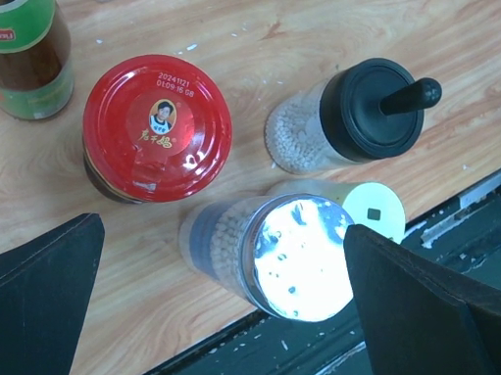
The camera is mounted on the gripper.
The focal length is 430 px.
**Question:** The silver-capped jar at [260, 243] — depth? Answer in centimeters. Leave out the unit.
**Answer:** 18.1

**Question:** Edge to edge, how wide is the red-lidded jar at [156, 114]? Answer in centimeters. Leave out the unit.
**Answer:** 6.5

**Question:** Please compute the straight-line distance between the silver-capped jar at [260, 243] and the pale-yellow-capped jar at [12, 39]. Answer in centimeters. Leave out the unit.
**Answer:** 13.0

